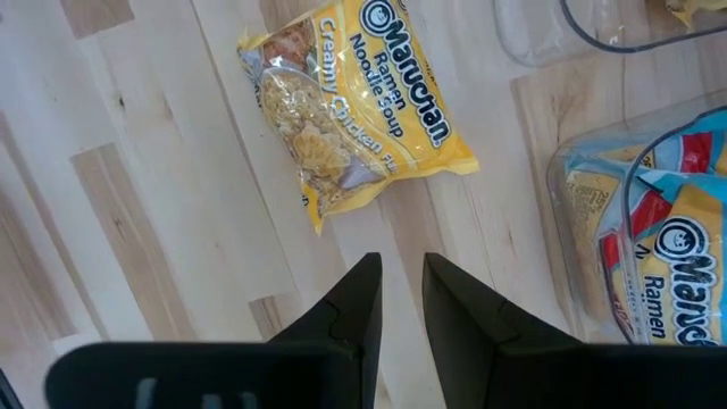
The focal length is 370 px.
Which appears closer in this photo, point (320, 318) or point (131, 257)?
point (320, 318)

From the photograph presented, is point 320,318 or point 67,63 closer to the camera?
point 320,318

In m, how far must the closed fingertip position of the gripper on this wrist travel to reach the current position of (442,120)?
0.152

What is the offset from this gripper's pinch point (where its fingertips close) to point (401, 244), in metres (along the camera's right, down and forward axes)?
(0.017, 0.011, 0.182)

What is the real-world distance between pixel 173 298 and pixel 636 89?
39.3 centimetres

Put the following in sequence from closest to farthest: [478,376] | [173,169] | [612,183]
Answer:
[478,376] < [612,183] < [173,169]

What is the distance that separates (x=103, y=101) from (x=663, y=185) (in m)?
0.370

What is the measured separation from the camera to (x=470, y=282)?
0.276ft

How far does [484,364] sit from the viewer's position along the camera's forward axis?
0.061m

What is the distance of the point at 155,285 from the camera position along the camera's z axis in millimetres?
300

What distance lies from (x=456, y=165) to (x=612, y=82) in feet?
0.444

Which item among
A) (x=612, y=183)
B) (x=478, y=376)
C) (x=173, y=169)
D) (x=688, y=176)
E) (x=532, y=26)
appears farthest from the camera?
(x=173, y=169)

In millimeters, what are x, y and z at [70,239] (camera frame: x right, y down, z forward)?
(-239, 25, 293)

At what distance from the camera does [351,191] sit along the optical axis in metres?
0.241

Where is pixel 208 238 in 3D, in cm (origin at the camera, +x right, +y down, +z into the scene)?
(-12.6, 2.4, 29.1)

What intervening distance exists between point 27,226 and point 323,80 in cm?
26.9

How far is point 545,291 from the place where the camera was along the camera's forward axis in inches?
11.71

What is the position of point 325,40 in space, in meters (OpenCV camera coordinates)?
(-0.026, -0.104, 0.227)

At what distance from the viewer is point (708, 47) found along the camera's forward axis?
10.09 inches

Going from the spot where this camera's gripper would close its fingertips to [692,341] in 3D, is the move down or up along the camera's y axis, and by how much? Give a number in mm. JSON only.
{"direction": "down", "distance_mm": 51}

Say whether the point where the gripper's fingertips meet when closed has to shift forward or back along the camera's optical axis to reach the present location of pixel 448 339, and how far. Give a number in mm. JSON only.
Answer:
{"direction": "back", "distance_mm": 29}

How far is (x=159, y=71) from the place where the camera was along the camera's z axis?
265 millimetres

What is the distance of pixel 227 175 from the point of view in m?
0.281

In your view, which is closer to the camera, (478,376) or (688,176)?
(478,376)

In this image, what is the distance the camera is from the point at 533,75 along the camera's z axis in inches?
10.34

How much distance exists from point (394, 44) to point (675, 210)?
0.591 feet

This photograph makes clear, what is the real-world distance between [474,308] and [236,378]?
0.048m
